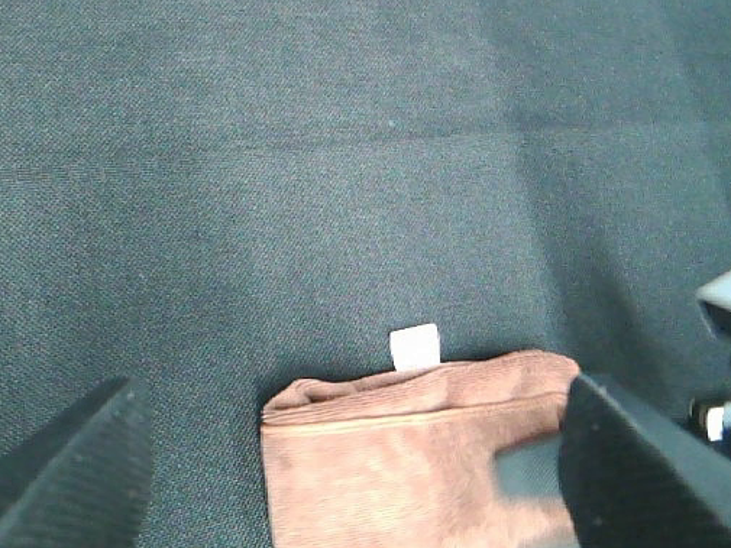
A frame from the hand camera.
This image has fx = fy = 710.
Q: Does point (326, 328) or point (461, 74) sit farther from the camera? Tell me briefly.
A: Point (461, 74).
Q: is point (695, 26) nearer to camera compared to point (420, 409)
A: Nope.
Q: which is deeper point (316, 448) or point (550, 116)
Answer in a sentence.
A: Point (550, 116) is the more distant one.
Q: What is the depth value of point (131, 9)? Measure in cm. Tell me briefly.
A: Approximately 35.5 centimeters.
